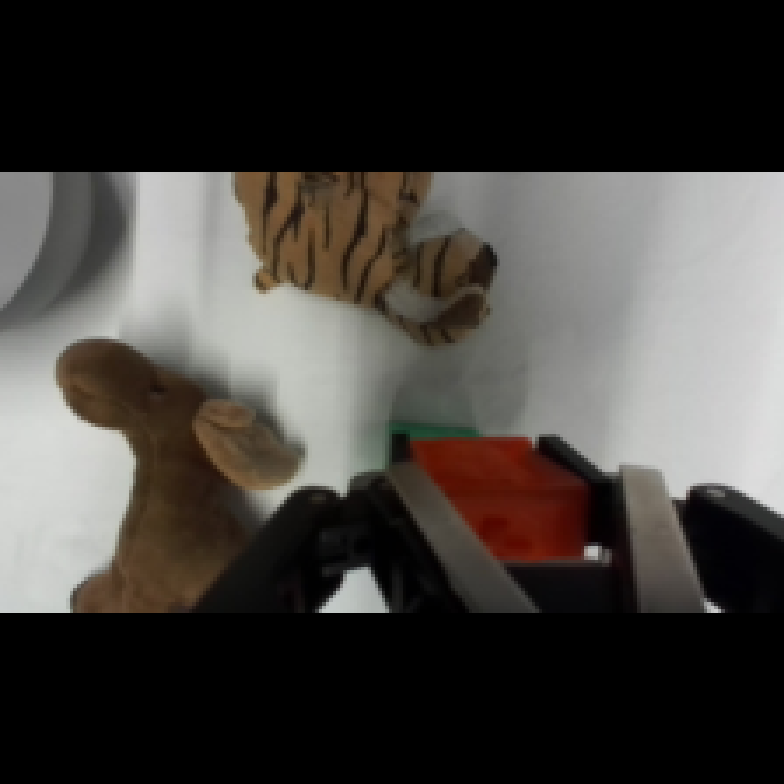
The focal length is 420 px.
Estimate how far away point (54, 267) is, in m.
0.204
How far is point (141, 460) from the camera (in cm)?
21.0
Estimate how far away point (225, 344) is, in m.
0.252
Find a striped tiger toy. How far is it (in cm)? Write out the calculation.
Position in the image: (337, 236)
Endpoints: (264, 259), (495, 259)
Size in the image = 495 - 264 = 231 px
Physical size ≈ 11.1 cm
Depth = focal length * physical size / size in the image = 420 * 11.1 / 231 = 20.2 cm
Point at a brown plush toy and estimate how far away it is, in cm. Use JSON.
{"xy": [176, 533], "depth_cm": 20.5}
